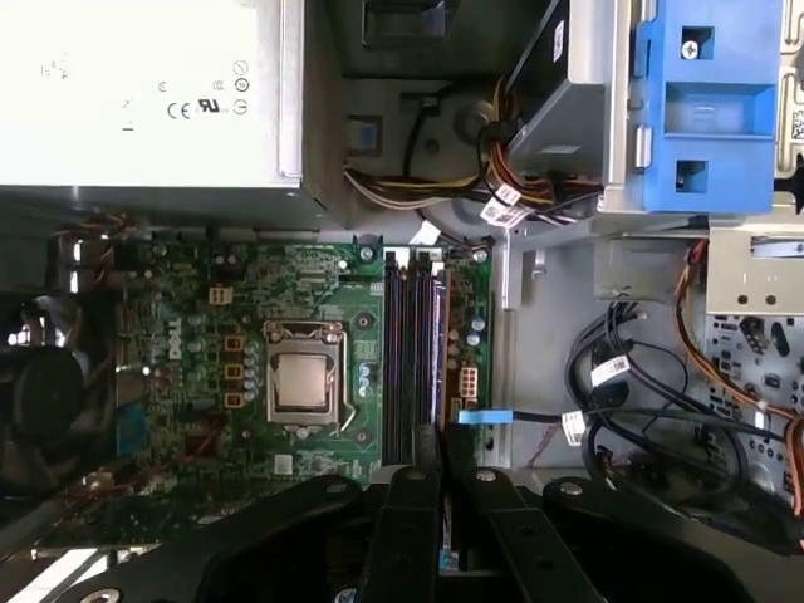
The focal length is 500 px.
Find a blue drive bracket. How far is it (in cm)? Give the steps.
Location: (707, 59)
Edges: (642, 104), (775, 107)
Size in the image = sqrt((775 - 642)^2 + (107 - 104)^2) = 133 px
Physical size ≈ 4.2 cm
Distance = focal length * physical size / size in the image = 500 * 4.2 / 133 = 15.8 cm
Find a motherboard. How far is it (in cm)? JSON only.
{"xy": [266, 348], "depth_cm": 31.8}
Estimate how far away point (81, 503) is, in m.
0.291
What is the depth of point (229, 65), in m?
0.170
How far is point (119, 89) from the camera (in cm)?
17.1
